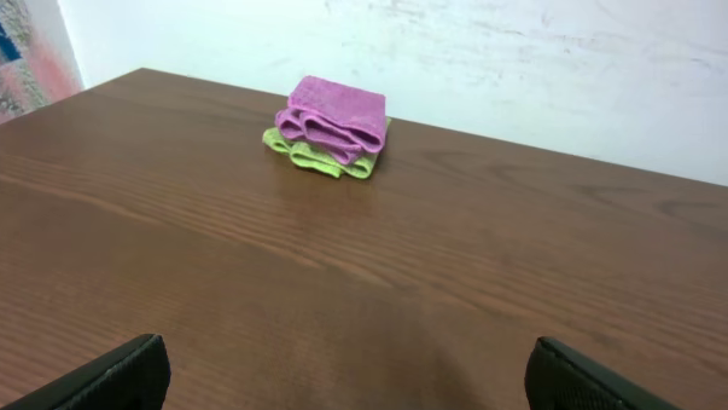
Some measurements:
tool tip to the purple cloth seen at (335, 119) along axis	35.1 cm
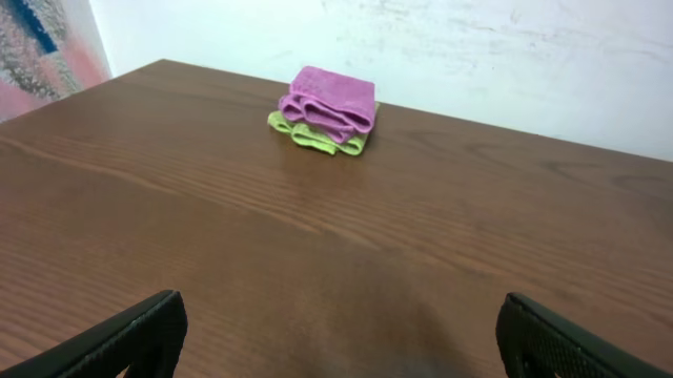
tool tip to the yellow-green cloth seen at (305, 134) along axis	35.7 cm
